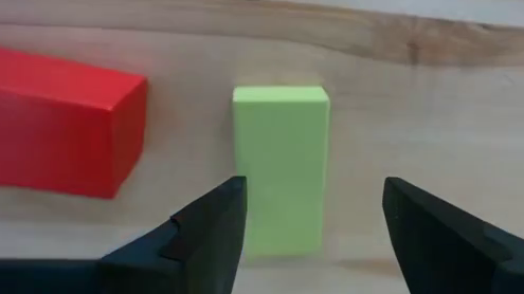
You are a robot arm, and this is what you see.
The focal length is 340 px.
Q1. Pick the item nearer the photo's left edge: the red bar block located at column 46, row 121 or the yellow-green bar block located at column 279, row 167?
A1. the red bar block

Q2. After releasing the yellow-green bar block located at column 279, row 167, which way in the camera image should the wrist move to get to the red bar block located at column 46, row 121, right or left?
A2. left

